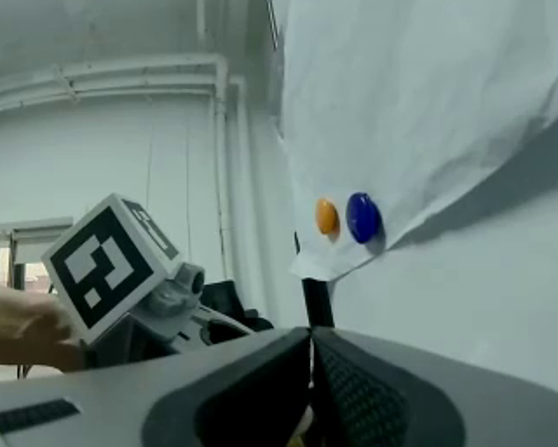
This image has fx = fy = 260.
<question>The spot at (232, 306) from the spot at (95, 60), distance in m? Leave out the unit.</question>
<answer>2.73</answer>
<question>Are the camera and the spot at (102, 96) separated by more than 4 meters?</question>
<answer>nope</answer>
<question>how much further is the spot at (95, 60) than the spot at (297, 311) from the cam
Report lengths in m. Leave out the unit.</question>
<answer>0.27</answer>
<question>I need to know: is the spot at (131, 102) nearer the camera than the spot at (164, 308) is?</question>
<answer>nope</answer>
<question>I want to know how far the spot at (164, 308) is from the spot at (297, 311). Report lengths in m. Leave out the unit.</question>
<answer>1.73</answer>
<question>farther from camera: the spot at (98, 70) or the spot at (232, 306)?</question>
<answer>spot at (98, 70)</answer>
